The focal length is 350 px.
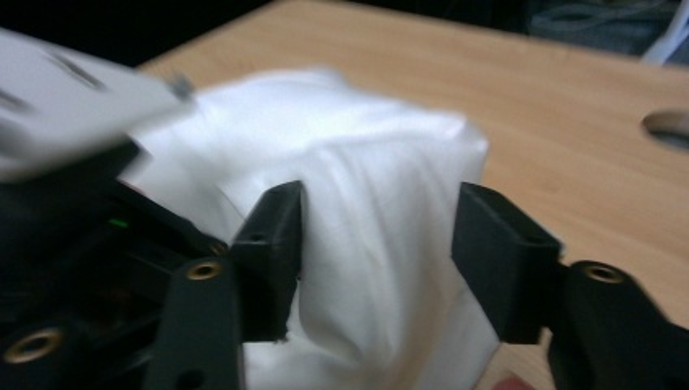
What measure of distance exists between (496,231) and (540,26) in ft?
6.652

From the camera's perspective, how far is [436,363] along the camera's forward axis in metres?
0.165

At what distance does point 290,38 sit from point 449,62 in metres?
0.225

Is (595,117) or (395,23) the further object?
(395,23)

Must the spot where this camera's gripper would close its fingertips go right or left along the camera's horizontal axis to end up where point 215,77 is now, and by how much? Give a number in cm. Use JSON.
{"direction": "left", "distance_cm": 16.4}

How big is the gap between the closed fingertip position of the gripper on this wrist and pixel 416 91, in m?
0.252

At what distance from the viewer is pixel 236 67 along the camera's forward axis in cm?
43.7

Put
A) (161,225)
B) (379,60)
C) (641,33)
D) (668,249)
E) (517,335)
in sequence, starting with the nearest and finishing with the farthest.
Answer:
(517,335) < (161,225) < (668,249) < (379,60) < (641,33)

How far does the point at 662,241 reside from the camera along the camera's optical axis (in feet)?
0.637

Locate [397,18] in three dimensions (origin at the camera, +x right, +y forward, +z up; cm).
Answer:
(7.0, 46.4, 23.2)

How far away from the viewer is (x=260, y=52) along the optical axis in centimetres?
45.7

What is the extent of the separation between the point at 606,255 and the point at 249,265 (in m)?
0.207

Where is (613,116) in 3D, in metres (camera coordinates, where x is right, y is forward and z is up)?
(0.207, 0.270, 0.060)

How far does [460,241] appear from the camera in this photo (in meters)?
0.096

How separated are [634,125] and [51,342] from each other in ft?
1.110

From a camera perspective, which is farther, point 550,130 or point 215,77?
point 215,77

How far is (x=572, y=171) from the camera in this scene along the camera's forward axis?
0.780ft

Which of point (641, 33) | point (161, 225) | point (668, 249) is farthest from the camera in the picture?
point (641, 33)

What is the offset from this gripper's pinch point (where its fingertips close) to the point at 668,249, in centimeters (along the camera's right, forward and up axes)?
(16.8, 7.9, -2.3)

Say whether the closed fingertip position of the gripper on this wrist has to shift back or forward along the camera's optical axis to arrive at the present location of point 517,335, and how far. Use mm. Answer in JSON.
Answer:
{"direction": "back", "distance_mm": 39}

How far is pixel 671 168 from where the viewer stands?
0.744 feet

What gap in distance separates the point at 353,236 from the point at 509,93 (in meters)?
0.273

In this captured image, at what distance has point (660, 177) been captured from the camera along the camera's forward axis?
0.223 m

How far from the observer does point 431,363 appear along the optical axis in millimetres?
165

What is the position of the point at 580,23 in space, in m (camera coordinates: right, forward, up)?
(1.124, 1.661, 0.811)

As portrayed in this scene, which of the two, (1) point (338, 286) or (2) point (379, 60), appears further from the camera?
(2) point (379, 60)

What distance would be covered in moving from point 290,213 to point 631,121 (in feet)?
0.970
